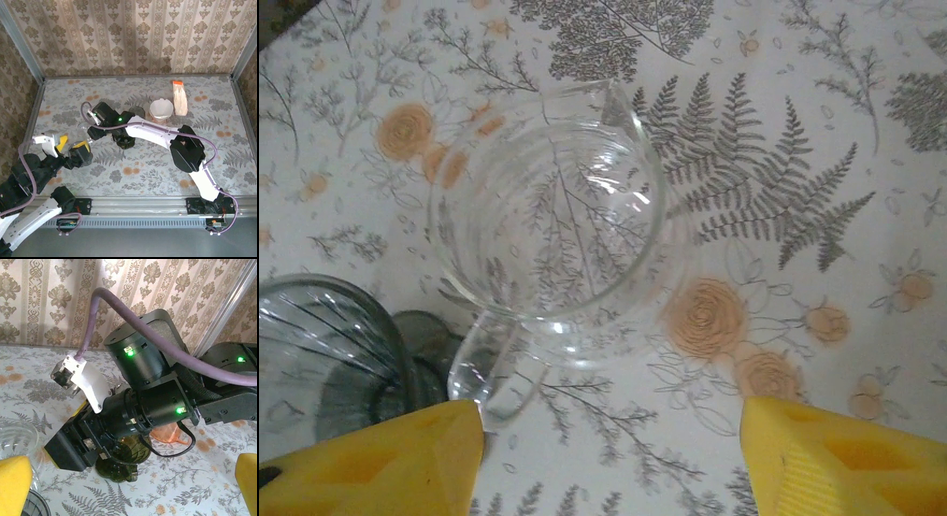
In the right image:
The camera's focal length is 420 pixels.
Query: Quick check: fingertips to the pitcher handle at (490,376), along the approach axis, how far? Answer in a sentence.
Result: For the fingertips to be even with the pitcher handle at (490,376), the arm must advance 4.0 in.
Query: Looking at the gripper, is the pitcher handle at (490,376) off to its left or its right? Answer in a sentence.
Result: For alignment with the pitcher handle at (490,376), the direction of travel is left.
